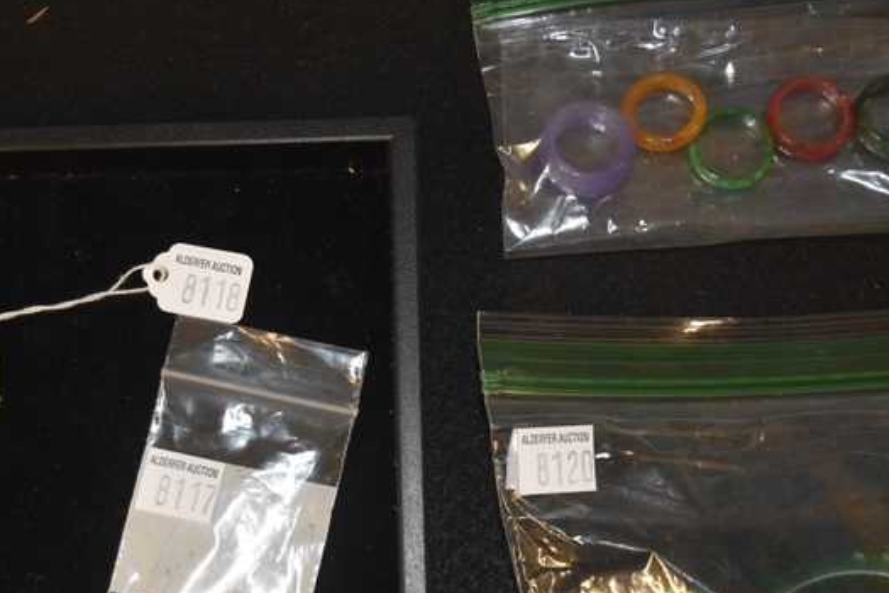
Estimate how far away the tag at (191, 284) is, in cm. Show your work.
Edge pixels: (141, 272), (249, 290)
True size ≈ 2.9 cm
Apparent size = √((249 - 141)² + (290 - 272)²) = 109 px
Focal length ≈ 1110 px
Depth = focal length · true size / apparent size = 1110 · 2.9 / 109 = 29.5 cm
